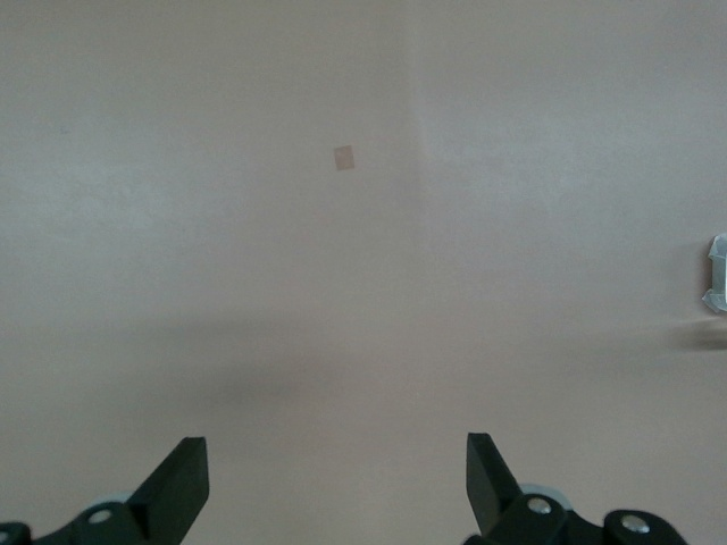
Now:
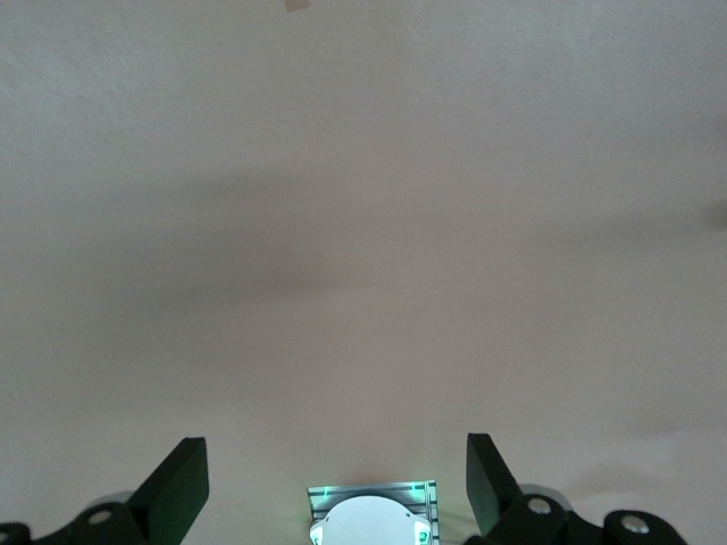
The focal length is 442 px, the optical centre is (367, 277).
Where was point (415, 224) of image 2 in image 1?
[425, 334]
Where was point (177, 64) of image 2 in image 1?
[250, 200]
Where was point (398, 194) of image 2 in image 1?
[412, 309]
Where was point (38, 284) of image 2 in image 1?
[92, 367]
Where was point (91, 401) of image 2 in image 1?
[108, 488]
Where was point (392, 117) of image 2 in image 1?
[410, 248]
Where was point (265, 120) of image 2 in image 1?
[310, 245]
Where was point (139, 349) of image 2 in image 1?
[167, 435]
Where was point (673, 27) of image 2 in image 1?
[618, 199]
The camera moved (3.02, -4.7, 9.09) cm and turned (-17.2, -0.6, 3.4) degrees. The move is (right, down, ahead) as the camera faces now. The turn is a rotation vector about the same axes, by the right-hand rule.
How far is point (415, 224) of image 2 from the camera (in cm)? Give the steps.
Same point in image 1: (425, 334)
Lens distortion: small
Corrected for the turn = (425, 334) rotated by (17.2, 0.6, -3.4) degrees = (430, 197)
Disparity in y = 197 - 224 = -27 px
Pixels from centre = 197 - 277 = -80 px
Depth = (focal length * move down - pixels from centre * move ahead) / disparity = (442 * (-4.7) - (-80) * 9.09) / (-27) = (-2077.4 - (-727.2)) / (-27) = -1350.2 / (-27) = 50.0 cm
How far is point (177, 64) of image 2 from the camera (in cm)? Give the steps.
Same point in image 1: (250, 200)
Lens distortion: small
Corrected for the turn = (250, 200) rotated by (17.2, 0.6, -3.4) degrees = (234, 60)
Disparity in x = 234 - 177 = 57 px
Pixels from centre = 234 - 367 = -133 px
Depth = (focal length * move right - pixels from centre * move ahead) / disparity = (442 * 3.02 - (-133) * 9.09) / 57 = (1334.84 - (-1208.97)) / 57 = 2543.81 / 57 = 44.6 cm
